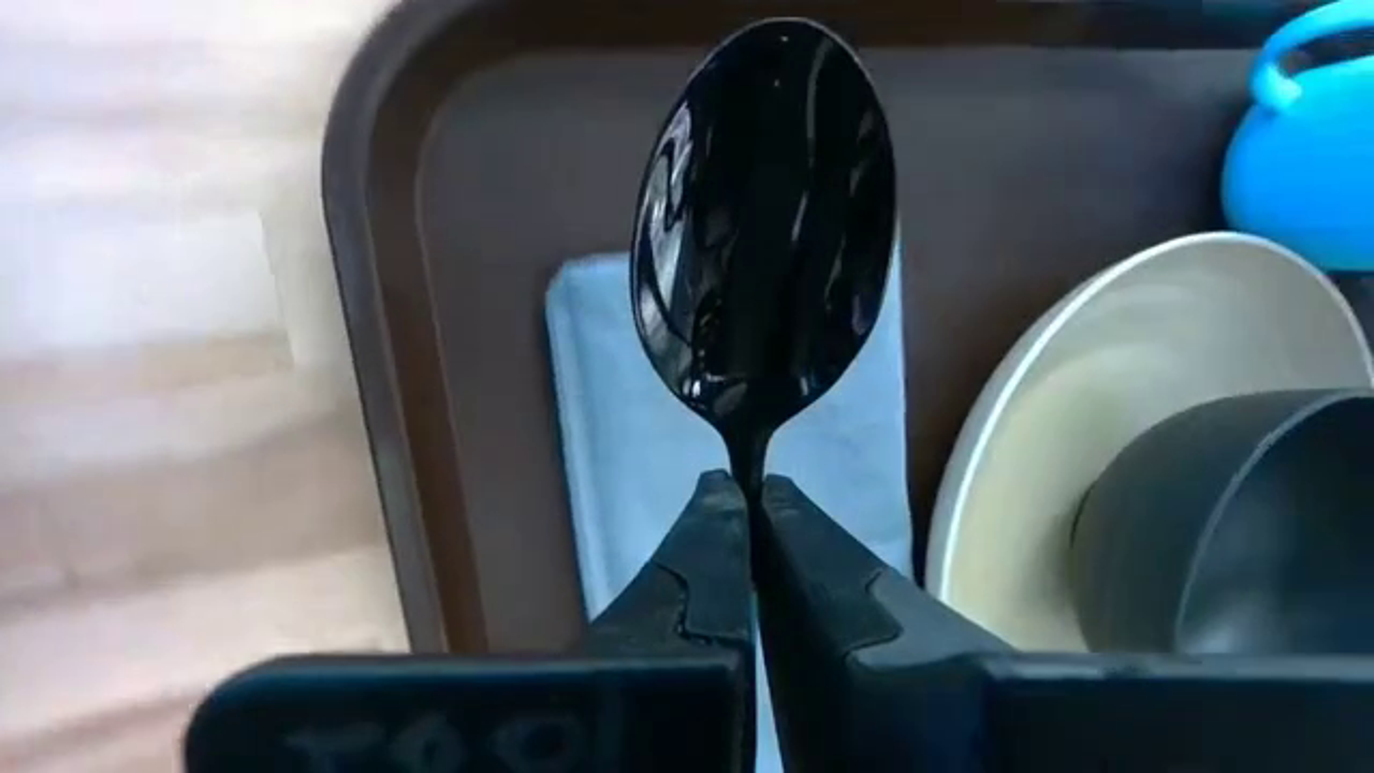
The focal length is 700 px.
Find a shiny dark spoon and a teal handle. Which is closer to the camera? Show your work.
Shiny dark spoon: at (765, 222), depth ≈ 9.2 cm
Teal handle: at (1276, 99), depth ≈ 27.1 cm
Depths: 9.2 < 27.1
Closer: shiny dark spoon
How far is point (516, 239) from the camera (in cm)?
20.6
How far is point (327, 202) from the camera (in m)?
0.173
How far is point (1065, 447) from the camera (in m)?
0.290
